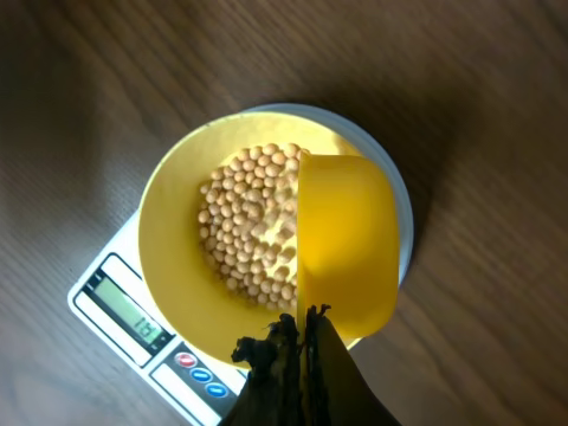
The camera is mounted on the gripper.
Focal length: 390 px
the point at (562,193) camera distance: 9 inches.
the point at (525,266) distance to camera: 9 inches.
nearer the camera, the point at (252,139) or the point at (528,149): The point at (252,139).
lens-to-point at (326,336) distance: 3 inches.
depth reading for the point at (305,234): 4 inches.
